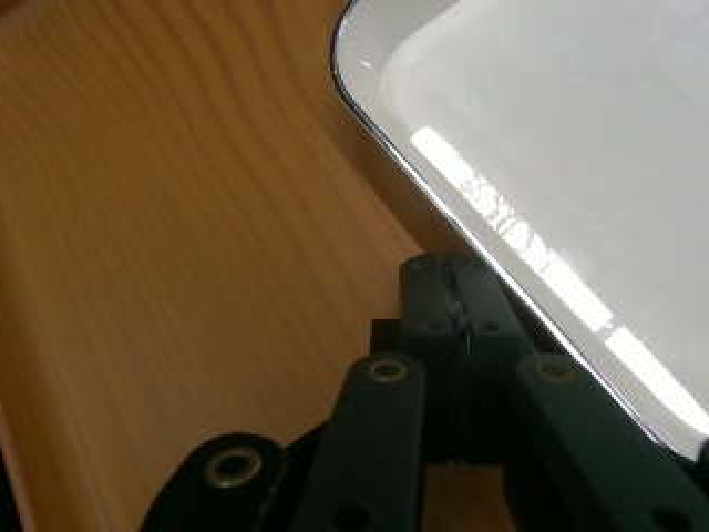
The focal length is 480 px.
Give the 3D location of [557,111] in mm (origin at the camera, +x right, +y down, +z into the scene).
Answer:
(53, -40, 120)

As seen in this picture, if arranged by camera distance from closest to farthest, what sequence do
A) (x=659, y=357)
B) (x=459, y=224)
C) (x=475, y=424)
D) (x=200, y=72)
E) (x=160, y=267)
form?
1. (x=475, y=424)
2. (x=659, y=357)
3. (x=459, y=224)
4. (x=160, y=267)
5. (x=200, y=72)

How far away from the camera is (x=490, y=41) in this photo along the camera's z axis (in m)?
0.134

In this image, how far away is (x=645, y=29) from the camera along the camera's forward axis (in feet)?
0.394

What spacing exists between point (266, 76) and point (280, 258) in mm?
63

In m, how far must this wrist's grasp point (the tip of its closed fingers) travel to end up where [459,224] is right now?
0.019

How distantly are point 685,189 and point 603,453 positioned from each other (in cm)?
8.2

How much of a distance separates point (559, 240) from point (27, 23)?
8.55 inches

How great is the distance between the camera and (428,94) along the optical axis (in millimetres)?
134

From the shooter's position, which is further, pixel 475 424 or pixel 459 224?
pixel 459 224

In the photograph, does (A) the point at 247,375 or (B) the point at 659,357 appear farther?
(A) the point at 247,375

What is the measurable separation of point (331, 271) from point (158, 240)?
5.5cm

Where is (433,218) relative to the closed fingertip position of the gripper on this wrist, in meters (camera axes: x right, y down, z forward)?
(0.001, -0.019, 0.010)

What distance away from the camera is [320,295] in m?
0.124

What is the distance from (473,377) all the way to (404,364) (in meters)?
0.012

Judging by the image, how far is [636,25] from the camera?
4.77 inches

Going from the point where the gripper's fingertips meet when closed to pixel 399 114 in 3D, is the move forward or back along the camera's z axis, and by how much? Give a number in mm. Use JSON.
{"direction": "forward", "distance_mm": 23}

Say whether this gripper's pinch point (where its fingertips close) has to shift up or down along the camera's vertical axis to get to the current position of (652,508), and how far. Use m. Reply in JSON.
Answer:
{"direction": "down", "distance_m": 0.017}

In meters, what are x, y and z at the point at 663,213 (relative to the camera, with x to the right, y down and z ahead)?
(0.071, -0.012, 0.104)

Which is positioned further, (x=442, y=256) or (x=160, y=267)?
(x=160, y=267)

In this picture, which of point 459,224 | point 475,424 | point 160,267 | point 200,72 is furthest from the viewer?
point 200,72

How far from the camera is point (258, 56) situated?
15.9 centimetres

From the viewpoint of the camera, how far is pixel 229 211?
14.2cm

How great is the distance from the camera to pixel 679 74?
113 mm

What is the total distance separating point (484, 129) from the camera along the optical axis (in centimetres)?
12.5

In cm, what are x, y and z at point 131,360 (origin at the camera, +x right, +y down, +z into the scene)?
(-5.9, 2.5, 13.5)

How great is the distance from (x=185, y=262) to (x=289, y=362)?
1.75 inches
